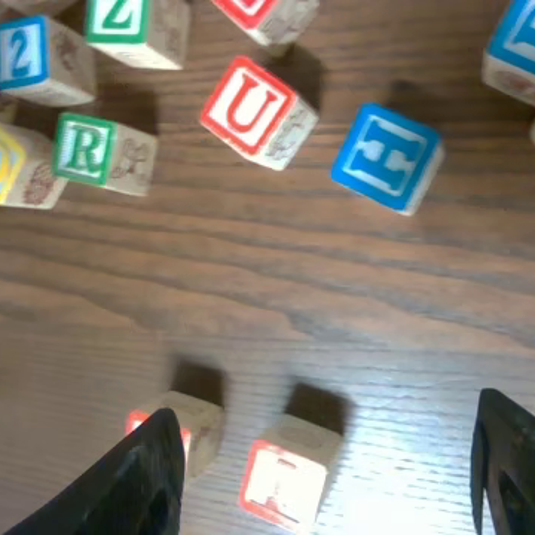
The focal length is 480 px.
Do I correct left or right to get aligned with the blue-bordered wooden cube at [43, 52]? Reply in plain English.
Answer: From the hand's current position, the blue-bordered wooden cube at [43, 52] is to the left.
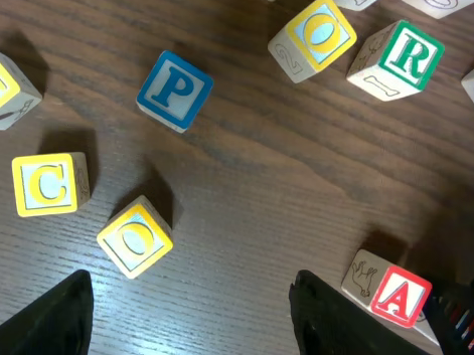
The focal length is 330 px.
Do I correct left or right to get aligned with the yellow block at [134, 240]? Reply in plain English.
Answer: From the hand's current position, the yellow block at [134, 240] is to the left.
